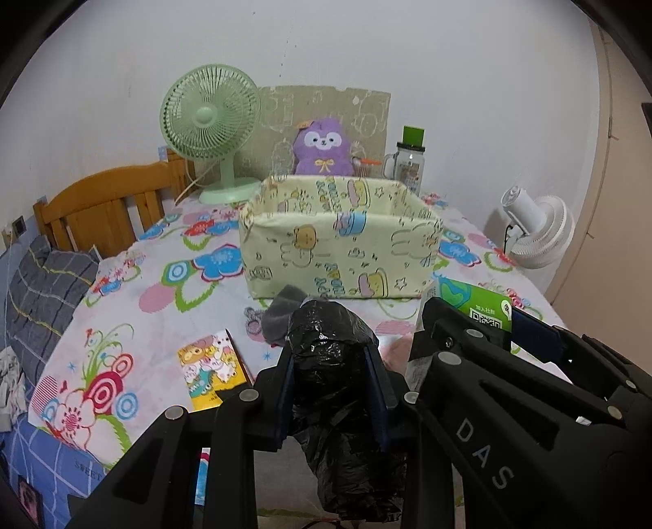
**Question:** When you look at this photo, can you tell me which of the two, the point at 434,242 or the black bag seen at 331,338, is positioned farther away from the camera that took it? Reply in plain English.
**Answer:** The point at 434,242, by depth.

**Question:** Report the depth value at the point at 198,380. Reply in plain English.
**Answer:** The depth is 159 mm.

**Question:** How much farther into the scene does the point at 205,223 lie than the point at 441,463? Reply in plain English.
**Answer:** Depth difference is 383 mm.

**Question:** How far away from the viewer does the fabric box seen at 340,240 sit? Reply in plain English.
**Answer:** About 224 mm from the camera.

